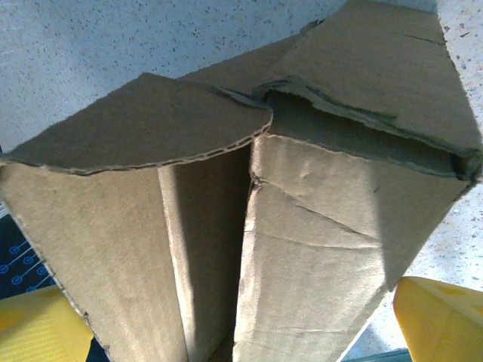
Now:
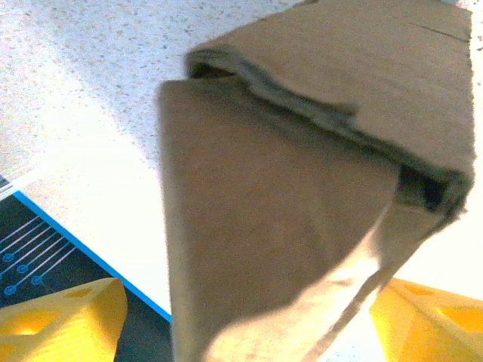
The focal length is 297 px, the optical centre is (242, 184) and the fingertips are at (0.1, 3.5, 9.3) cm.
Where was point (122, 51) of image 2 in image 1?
[134, 56]
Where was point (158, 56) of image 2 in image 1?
[168, 59]
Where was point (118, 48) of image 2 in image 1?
[130, 53]
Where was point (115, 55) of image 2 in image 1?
[127, 60]
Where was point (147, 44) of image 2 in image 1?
[157, 48]
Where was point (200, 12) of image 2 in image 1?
[206, 16]
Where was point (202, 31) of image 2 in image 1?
[208, 33]
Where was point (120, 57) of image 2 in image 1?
[132, 62]
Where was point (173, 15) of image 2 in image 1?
[181, 20]
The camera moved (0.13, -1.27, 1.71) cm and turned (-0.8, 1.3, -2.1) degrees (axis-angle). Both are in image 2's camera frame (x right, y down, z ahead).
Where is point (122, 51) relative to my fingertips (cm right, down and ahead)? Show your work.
Same point in image 1: (134, 56)
Lens distortion: small
Without the rotation = (134, 56) rotated by (0.8, -1.3, 2.1) degrees = (131, 46)
Parallax in x = 131 - 122 = 9 px, too small to triangulate
Depth ≈ 26.6 cm
Right of the camera ≈ -10.9 cm
Down from the camera ≈ -12.0 cm
From the fingertips = (right, down, depth) - fingertips = (-10.9, -12.0, 26.6) - (0.1, 3.5, 9.3) = (-11.0, -15.5, 17.3) cm
If I closed now, would that point be between the fingertips? no
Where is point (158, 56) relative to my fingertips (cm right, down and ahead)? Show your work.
Same point in image 1: (168, 59)
Lens distortion: small
Without the rotation = (168, 59) rotated by (0.8, -1.3, 2.1) degrees = (165, 51)
Parallax in x = 165 - 158 = 7 px, too small to triangulate
Depth ≈ 25.1 cm
Right of the camera = (x - centre x) · depth / focal length = (158 - 242) · 25.1 / 297 = -7.1 cm
Down from the camera = (y - centre y) · depth / focal length = (56 - 184) · 25.1 / 297 = -10.8 cm
From the fingertips = (right, down, depth) - fingertips = (-7.1, -10.8, 25.1) - (0.1, 3.5, 9.3) = (-7.2, -14.3, 15.8) cm
If I closed now, would that point be between the fingertips? no
